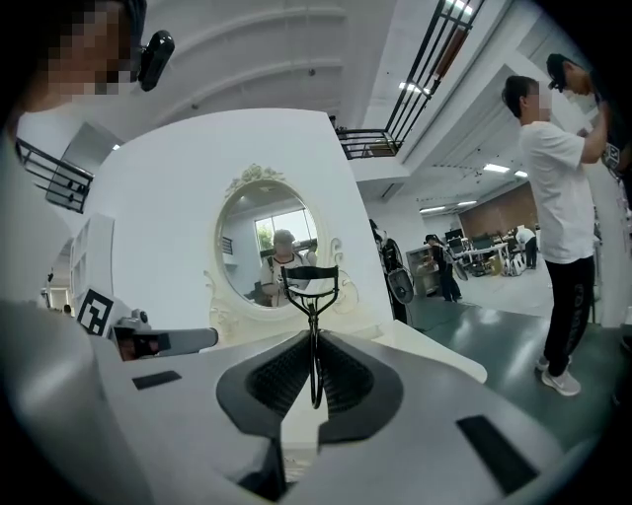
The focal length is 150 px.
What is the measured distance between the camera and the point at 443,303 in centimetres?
234.5

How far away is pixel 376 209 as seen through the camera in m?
3.439

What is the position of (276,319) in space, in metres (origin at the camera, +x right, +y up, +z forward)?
(-0.161, -0.252, 0.548)

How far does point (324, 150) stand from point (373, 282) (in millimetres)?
705

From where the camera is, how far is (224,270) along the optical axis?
599mm

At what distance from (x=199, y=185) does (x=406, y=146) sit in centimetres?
294.3

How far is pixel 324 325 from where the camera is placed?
0.555 m

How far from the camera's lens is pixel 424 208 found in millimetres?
3636

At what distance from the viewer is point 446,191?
325.5 centimetres

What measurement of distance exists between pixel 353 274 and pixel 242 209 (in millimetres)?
593

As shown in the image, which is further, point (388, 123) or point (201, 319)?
point (388, 123)

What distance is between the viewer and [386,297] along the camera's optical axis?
0.605 metres

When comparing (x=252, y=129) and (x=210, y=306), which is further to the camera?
(x=252, y=129)

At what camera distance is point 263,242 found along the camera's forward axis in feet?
2.193

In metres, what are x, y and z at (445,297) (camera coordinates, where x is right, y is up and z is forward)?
(2.691, -0.886, 2.474)

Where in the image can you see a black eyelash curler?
(313, 316)

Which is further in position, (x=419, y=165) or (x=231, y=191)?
(x=419, y=165)

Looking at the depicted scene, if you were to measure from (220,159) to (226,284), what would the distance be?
26.70 inches
